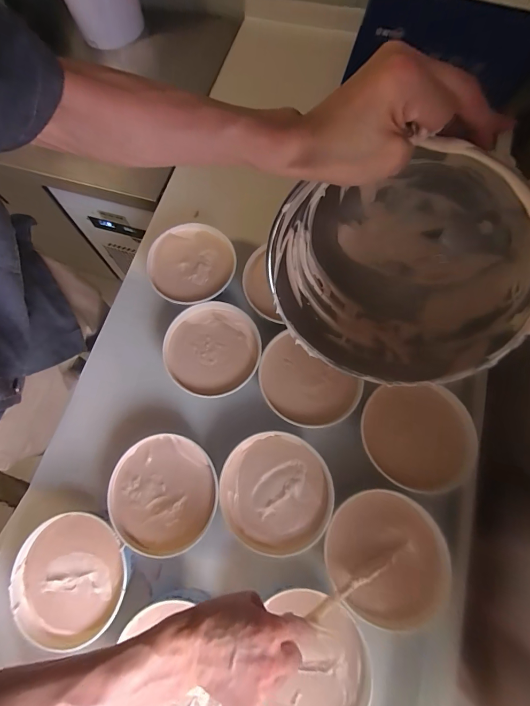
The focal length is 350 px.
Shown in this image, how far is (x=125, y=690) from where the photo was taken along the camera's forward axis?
1.074 ft

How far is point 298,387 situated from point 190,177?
0.46 m

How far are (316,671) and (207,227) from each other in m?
0.66

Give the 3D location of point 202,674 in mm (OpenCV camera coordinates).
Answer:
(-64, 307, 366)

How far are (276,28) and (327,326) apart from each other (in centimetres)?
91.7

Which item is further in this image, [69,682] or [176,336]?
[176,336]

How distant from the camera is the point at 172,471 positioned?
0.53 metres

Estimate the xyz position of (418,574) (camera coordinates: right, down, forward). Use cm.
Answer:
(19.2, 27.9, 50.3)

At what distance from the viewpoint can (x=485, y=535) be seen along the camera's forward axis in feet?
2.04

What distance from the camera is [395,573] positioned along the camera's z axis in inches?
20.04

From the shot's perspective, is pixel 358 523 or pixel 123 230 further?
pixel 123 230

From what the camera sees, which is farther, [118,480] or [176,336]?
[176,336]

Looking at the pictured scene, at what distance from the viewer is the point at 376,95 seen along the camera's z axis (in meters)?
0.21

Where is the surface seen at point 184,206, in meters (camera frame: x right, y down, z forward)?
(-0.175, -0.317, 0.714)

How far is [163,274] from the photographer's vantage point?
0.61 meters

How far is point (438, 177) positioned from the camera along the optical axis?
41.7cm

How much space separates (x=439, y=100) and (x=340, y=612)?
56.7 centimetres

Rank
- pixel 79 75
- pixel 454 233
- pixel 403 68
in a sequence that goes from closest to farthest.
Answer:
pixel 403 68
pixel 79 75
pixel 454 233

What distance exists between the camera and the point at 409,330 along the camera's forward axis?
0.45m

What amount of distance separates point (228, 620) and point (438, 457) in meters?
0.37

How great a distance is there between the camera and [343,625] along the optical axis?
0.50m

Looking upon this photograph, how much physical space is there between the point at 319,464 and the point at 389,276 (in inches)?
11.37

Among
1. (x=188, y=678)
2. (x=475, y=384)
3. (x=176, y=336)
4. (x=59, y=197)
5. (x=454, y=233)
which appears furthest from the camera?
(x=59, y=197)
